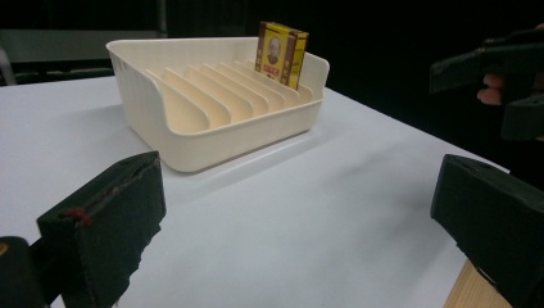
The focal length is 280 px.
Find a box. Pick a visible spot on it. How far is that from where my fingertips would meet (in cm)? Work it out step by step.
Where the fingertips would meet: pixel (295, 172), depth ≈ 11.4 cm
Box: pixel (280, 54), depth ≈ 33.9 cm
Forward = object depth - fingertip depth = 33.9 - 11.4 = 22.5 cm
Right of the fingertips ≈ 0.0 cm
Down from the fingertips ≈ -12.9 cm
Straight-line distance = √(forward² + right² + down²) = √(22.5² + 0.0² + (-12.9)²) = 25.9 cm
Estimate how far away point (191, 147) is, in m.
0.248
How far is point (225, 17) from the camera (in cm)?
209.2
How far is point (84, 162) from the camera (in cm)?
26.3
